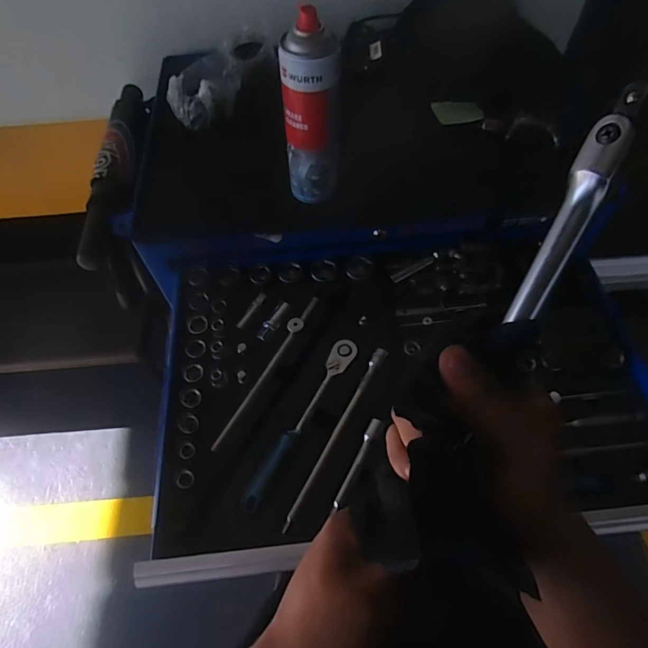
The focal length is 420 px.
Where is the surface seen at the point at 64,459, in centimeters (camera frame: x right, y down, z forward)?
(-81.0, 42.2, 132.2)

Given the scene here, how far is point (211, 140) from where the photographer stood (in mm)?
651

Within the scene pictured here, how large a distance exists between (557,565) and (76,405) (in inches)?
79.09

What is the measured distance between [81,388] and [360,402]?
1731mm

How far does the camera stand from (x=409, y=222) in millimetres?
628

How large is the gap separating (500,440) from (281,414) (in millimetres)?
337

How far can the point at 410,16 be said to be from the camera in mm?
690

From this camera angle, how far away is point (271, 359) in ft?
1.814

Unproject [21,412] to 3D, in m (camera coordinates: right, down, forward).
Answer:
(-1.206, 0.353, 1.685)

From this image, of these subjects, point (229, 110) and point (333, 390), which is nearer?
point (333, 390)

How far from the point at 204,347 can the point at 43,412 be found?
1604 millimetres

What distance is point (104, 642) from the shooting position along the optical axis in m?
1.086

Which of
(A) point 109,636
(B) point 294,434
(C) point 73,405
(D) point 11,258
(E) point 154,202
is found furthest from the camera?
(C) point 73,405

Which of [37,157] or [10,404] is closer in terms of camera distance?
[37,157]

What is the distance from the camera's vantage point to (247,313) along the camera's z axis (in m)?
0.584

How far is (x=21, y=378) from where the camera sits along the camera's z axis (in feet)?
5.499

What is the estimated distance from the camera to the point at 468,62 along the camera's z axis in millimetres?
692

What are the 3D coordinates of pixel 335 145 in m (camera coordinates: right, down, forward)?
(0.014, -0.219, 0.517)

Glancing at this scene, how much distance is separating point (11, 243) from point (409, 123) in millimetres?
1583

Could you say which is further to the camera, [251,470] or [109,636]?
[109,636]

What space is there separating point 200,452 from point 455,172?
1.696 ft

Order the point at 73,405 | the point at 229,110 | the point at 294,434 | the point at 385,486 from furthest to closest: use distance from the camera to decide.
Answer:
the point at 73,405
the point at 229,110
the point at 294,434
the point at 385,486

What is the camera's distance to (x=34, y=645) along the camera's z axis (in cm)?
108.2
